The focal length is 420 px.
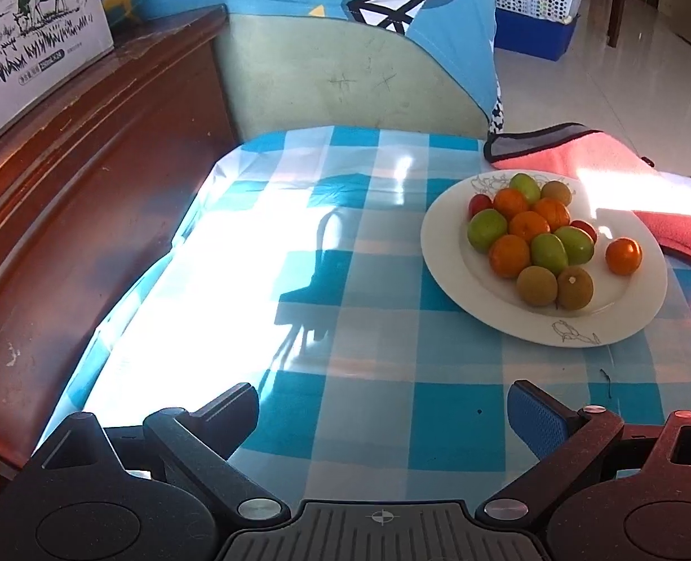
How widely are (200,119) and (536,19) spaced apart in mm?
1620

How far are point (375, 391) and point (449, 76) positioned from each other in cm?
34.3

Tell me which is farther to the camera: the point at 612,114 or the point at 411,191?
the point at 612,114

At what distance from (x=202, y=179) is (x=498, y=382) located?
36.8 cm

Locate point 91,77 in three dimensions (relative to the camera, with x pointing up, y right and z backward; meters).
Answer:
(0.159, -0.206, -0.261)

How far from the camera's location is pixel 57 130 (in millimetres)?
219

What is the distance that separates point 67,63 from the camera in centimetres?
26.8

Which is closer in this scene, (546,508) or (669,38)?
(546,508)

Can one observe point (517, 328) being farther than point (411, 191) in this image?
No

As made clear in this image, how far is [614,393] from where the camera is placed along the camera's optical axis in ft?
0.737

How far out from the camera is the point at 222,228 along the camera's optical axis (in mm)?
394

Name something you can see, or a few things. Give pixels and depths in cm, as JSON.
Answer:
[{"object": "fruits", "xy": [539, 239], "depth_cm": 27.9}, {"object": "white plate", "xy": [440, 256], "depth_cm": 31.0}, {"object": "checked tabletop", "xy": [361, 290], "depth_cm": 31.4}]

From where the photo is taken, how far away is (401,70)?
419mm

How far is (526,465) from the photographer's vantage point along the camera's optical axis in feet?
0.683

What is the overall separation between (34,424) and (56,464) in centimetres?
23.2

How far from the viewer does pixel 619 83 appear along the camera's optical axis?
1331mm

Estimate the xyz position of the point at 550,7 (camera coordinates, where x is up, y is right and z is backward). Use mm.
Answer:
(1116, 796, -1288)

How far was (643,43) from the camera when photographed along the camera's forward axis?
1783mm
